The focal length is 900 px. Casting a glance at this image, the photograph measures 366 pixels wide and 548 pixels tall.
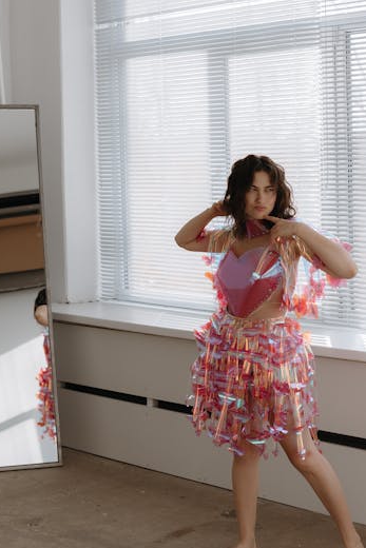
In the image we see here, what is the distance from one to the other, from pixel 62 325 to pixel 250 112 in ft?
4.47

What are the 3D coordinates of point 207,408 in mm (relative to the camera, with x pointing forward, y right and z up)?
(2986, 81, -446)

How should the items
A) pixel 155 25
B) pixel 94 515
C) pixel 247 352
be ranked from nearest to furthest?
pixel 247 352
pixel 94 515
pixel 155 25

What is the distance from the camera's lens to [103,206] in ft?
15.1

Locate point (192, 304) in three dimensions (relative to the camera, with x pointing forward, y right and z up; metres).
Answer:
(4.25, 0.04, -0.14)

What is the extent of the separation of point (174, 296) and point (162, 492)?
1.00m

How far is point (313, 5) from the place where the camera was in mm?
3695

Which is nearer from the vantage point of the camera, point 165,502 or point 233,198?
point 233,198

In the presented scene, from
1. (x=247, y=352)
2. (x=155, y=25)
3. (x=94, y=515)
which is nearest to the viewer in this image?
(x=247, y=352)

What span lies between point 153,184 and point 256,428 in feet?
5.80

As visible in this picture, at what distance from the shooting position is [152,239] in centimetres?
442

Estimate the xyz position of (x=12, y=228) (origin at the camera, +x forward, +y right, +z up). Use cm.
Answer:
(409, -77, 21)

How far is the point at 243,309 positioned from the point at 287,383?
28 centimetres

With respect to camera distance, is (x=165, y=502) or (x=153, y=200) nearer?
(x=165, y=502)

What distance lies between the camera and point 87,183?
4.55m

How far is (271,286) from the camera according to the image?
290 centimetres

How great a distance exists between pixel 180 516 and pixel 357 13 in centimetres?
209

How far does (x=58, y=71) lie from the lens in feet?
14.5

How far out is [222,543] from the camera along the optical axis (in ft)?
10.6

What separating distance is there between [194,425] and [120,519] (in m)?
0.67

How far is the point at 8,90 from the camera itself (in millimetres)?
4616

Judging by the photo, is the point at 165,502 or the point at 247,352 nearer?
the point at 247,352

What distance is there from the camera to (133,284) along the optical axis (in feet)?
14.9
